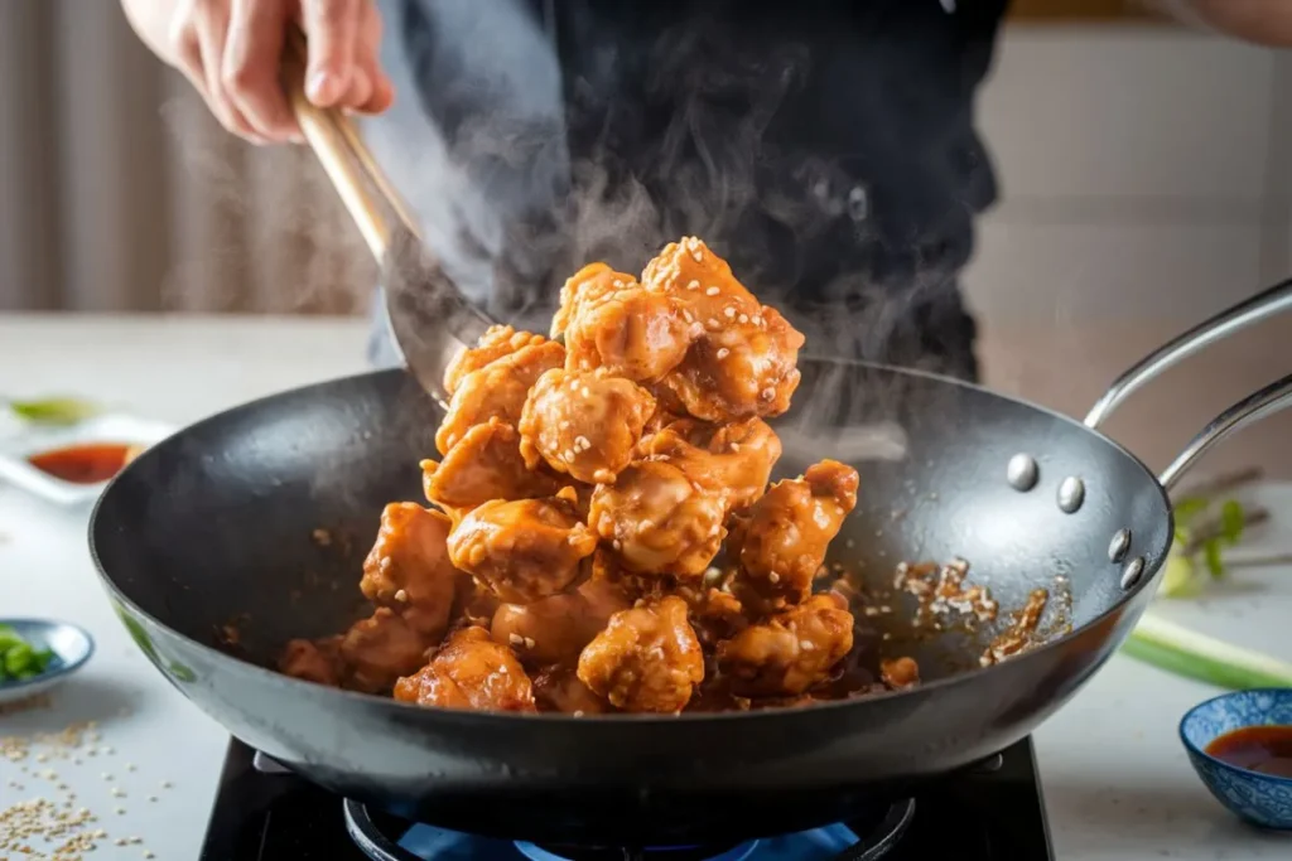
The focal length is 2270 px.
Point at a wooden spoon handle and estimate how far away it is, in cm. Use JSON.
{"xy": [343, 156], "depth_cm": 90.0}
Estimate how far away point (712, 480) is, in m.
0.778
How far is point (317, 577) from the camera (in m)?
0.900
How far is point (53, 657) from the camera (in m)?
0.901
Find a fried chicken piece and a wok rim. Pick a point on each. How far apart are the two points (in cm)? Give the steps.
Fried chicken piece: at (724, 338), depth ≈ 77.7 cm
Wok rim: at (607, 720), depth ≈ 64.8 cm
Difference across the image ≈ 12.0 cm
Depth difference = 77.7 - 64.8 = 12.9 cm
Distance = √(difference across the image² + depth difference²) = √(12.0² + 12.9²) = 17.6 cm
